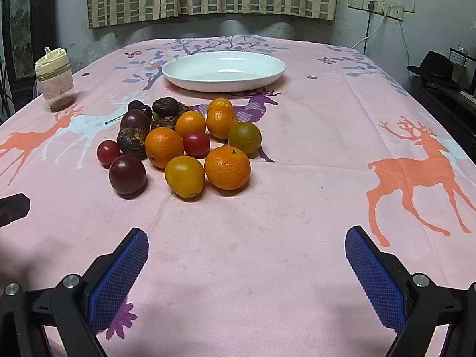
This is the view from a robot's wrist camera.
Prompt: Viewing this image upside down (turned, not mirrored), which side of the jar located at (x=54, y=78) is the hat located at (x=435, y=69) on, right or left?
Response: Left.

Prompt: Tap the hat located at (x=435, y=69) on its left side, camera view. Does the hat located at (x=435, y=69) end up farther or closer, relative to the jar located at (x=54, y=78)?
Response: Farther.

